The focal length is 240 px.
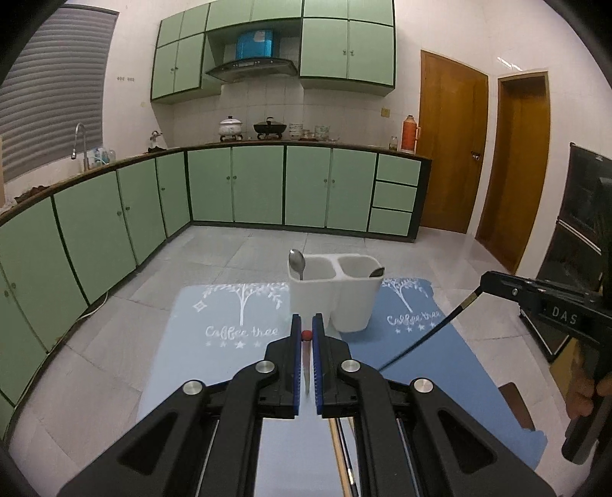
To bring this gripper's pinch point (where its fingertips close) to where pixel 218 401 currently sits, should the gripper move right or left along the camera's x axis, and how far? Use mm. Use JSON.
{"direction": "left", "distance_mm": 28}

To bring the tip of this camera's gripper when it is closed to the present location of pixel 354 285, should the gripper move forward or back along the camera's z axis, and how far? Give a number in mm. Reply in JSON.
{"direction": "forward", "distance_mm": 215}

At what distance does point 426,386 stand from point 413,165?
1.978 m

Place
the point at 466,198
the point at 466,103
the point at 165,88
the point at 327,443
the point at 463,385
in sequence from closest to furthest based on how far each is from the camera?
the point at 327,443 → the point at 463,385 → the point at 165,88 → the point at 466,103 → the point at 466,198

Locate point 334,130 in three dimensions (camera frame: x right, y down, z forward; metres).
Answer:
(0.285, -1.293, 2.070)

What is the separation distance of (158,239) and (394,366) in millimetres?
1863

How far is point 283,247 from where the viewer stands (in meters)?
1.805

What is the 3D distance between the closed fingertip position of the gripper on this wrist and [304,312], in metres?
0.239

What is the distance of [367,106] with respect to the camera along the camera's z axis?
190.4 centimetres

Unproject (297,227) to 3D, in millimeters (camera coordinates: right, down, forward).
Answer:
(-75, -290, 2060)

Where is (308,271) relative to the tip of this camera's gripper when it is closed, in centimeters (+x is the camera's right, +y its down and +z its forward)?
(0.4, -1.6, 26.0)

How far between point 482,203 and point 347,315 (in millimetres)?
2748

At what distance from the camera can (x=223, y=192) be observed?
6.435 ft

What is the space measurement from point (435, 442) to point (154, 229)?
1947 millimetres

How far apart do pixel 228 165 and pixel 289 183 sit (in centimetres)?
56.1

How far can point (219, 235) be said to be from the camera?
1948mm

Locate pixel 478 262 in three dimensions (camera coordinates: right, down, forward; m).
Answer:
(1.638, 0.018, 1.787)

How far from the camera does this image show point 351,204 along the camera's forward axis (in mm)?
1899

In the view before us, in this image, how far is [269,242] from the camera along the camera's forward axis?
1868mm

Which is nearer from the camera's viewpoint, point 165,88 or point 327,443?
point 327,443

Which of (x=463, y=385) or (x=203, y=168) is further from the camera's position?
(x=203, y=168)

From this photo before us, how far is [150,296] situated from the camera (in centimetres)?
118.7

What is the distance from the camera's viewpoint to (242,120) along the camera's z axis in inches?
82.01

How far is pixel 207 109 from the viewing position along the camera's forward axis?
2.027 metres

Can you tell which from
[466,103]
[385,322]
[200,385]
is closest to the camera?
[200,385]

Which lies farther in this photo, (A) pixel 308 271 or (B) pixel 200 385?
(A) pixel 308 271

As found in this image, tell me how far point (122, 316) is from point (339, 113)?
2.443 meters
